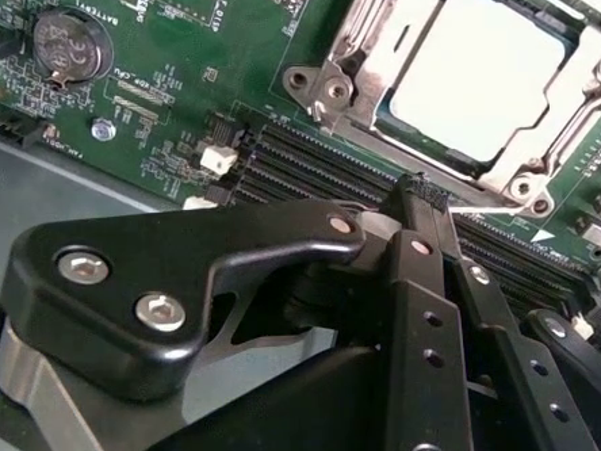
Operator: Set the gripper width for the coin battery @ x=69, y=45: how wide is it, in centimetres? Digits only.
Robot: 2.4
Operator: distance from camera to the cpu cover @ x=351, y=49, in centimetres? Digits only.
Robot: 15.9
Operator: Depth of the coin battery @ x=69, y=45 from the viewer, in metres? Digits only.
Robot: 0.161
